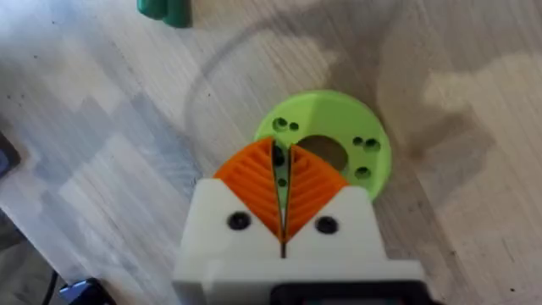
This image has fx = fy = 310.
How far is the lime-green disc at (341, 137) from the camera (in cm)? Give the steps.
Physical size ≈ 7.7 cm
Opposite edges: (278, 105), (390, 162)
Size in pixels = √((390 - 278)² + (162 - 105)²) = 126 px
Depth = focal length × physical size / size in pixels = 310 × 7.7 / 126 = 18.9 cm
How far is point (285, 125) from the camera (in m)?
0.198
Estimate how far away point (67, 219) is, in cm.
29.3
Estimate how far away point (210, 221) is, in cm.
14.1
